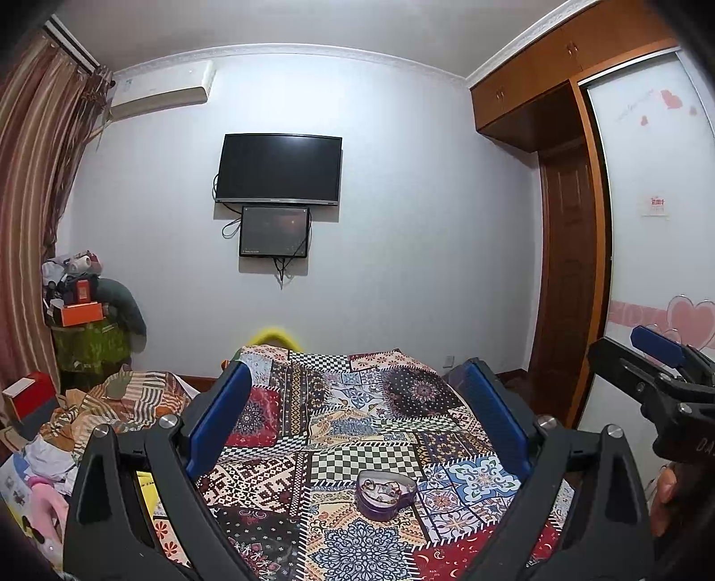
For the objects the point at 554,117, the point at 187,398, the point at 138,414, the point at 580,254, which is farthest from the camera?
the point at 580,254

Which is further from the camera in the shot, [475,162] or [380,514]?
[475,162]

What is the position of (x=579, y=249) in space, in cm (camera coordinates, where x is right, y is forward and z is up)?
(163.7, 153.5, 28.7)

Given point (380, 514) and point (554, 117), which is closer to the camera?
point (380, 514)

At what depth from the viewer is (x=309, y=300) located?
1.639 metres

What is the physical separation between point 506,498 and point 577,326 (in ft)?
5.930

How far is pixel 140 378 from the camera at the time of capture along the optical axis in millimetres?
861

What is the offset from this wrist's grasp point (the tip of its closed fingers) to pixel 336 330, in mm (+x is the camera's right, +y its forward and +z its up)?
(-135, 1566, -224)

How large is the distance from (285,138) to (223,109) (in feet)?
1.765

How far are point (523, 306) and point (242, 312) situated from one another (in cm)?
214.7

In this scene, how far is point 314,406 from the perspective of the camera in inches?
29.27

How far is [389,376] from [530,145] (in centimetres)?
219.0

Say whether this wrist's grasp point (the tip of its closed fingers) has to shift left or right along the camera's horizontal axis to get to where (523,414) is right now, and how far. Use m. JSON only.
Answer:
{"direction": "right", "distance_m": 0.059}

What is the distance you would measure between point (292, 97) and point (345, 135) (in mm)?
464

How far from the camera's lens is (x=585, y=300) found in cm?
146.8

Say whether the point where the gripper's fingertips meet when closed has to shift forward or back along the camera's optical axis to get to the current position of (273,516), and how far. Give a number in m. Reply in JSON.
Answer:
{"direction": "forward", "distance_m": 0.154}

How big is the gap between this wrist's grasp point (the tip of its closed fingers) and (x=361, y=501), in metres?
0.340

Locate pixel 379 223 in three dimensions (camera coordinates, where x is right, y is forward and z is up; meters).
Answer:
(0.132, 1.684, 0.407)

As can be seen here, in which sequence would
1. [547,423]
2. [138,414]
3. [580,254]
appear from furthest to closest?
[580,254] > [138,414] > [547,423]

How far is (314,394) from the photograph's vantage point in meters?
0.787

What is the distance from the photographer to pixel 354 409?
2.378 ft

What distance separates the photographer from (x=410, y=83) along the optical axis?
5.323ft

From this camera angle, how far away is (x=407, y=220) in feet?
5.650

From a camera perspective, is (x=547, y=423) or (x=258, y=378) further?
(x=258, y=378)

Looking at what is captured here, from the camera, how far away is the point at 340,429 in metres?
0.613

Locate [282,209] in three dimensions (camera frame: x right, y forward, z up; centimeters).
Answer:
(-42.9, 147.2, 44.7)

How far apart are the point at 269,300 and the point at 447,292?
1174mm
